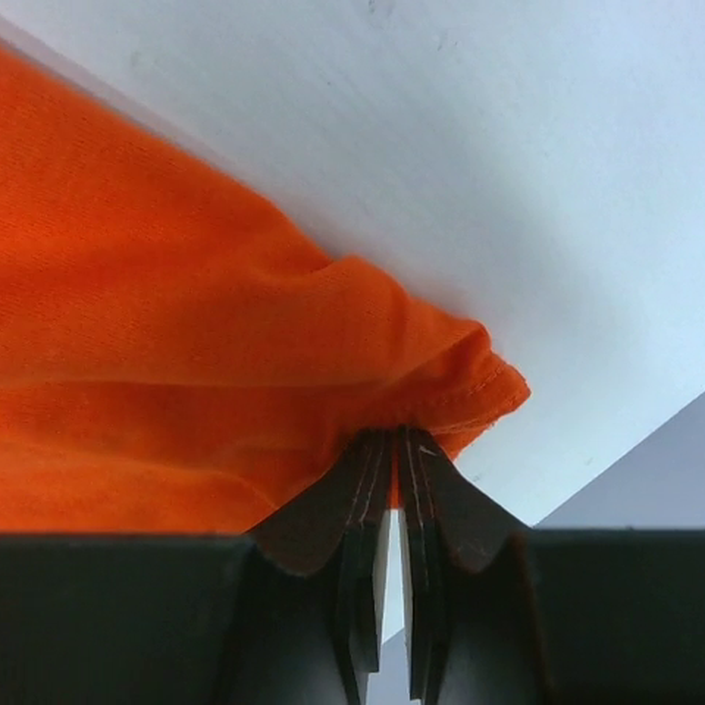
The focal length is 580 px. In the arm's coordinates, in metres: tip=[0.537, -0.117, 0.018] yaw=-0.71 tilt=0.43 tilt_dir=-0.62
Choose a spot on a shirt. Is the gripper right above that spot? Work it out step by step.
Shirt: pixel (119, 294)
Going straight down, the gripper lands at: (381, 420)
Gap right in the image ≈ -0.045 m
Gap up in the image ≈ 0.060 m
Image right, in the arm's axes = (cos(yaw), sin(yaw)) = (cos(-0.71), sin(-0.71)) = (0.758, -0.652)
Image up, in the arm's axes = (-sin(yaw), cos(yaw)) = (0.652, 0.758)
Move = gap right · image right + gap up · image up = -0.045 · (0.758, -0.652) + 0.060 · (0.652, 0.758) = (0.005, 0.075) m
New position = tip + move = (0.537, -0.117) + (0.005, 0.075) = (0.542, -0.042) m
Distance to move = √(0.005² + 0.075²) = 0.075 m
Lined up (within 0.02 m)? 0.075 ≥ 0.02, so no
